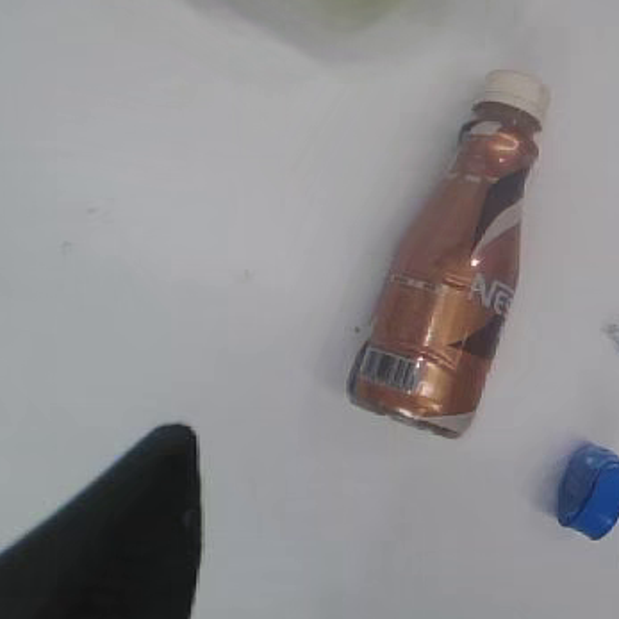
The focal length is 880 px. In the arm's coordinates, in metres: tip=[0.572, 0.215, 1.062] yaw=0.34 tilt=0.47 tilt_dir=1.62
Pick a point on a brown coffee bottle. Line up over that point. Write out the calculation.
Brown coffee bottle: at (445, 311)
Going straight down, the gripper lands at: (318, 371)
Error right in the picture ≈ 0.049 m
Error up in the picture ≈ 0.027 m
Picture right, in the arm's axes = (cos(yaw), sin(yaw)) = (cos(0.34), sin(0.34)) = (0.943, 0.333)
Picture up, in the arm's axes = (-sin(yaw), cos(yaw)) = (-0.333, 0.943)
Move = error right * picture right + error up * picture up = 0.049 * (0.943, 0.333) + 0.027 * (-0.333, 0.943) = (0.037, 0.042) m
Goal = tip + move = (0.572, 0.215) + (0.037, 0.042) = (0.609, 0.257) m
Distance to move = sqrt(0.037^2 + 0.042^2) = 0.056 m
Lined up before the move (within 0.02 m)? 0.056 >= 0.02, so no
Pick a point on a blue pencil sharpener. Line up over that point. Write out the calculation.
Blue pencil sharpener: at (594, 491)
Going straight down, the gripper lands at: (318, 371)
Error right in the picture ≈ 0.120 m
Error up in the picture ≈ -0.050 m
Picture right, in the arm's axes = (cos(yaw), sin(yaw)) = (cos(0.34), sin(0.34)) = (0.943, 0.333)
Picture up, in the arm's axes = (-sin(yaw), cos(yaw)) = (-0.333, 0.943)
Move = error right * picture right + error up * picture up = 0.120 * (0.943, 0.333) + (-0.050) * (-0.333, 0.943) = (0.130, -0.007) m
Goal = tip + move = (0.572, 0.215) + (0.130, -0.007) = (0.702, 0.208) m
Distance to move = sqrt(0.130^2 + (-0.007)^2) = 0.130 m
Lined up before the move (within 0.02 m)? 0.130 >= 0.02, so no
